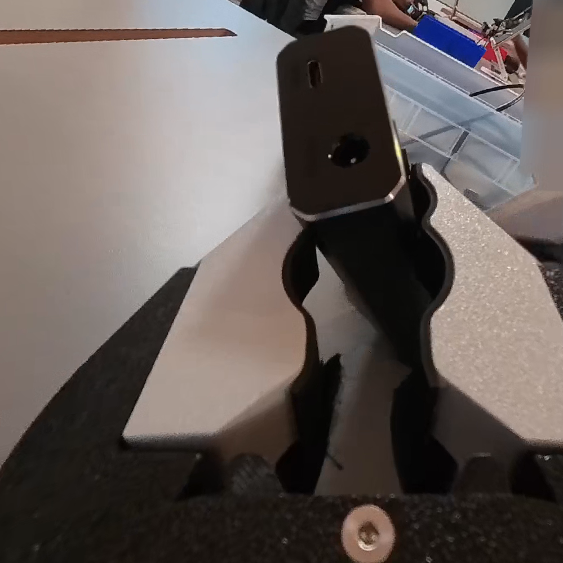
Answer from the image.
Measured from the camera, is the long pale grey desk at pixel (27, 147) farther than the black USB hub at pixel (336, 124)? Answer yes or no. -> Yes.
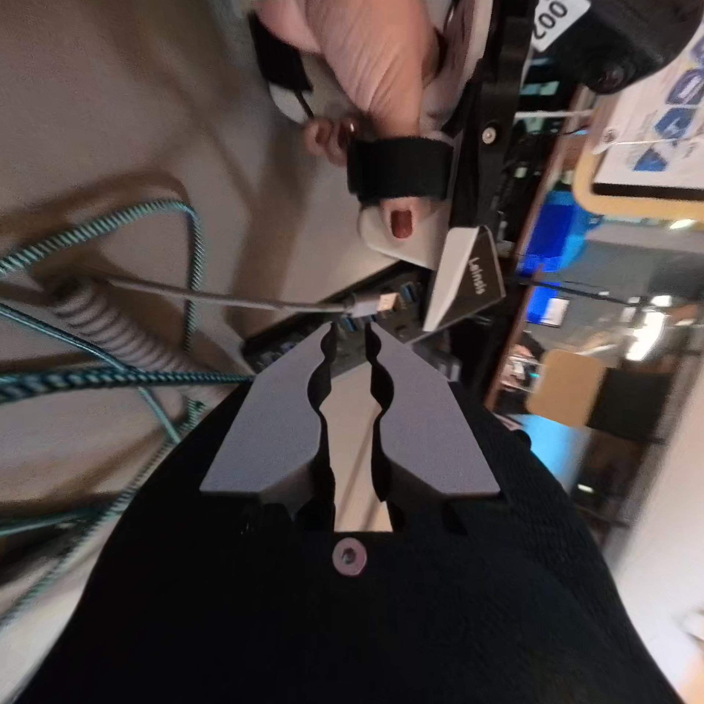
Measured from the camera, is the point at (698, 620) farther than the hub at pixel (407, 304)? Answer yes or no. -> Yes.
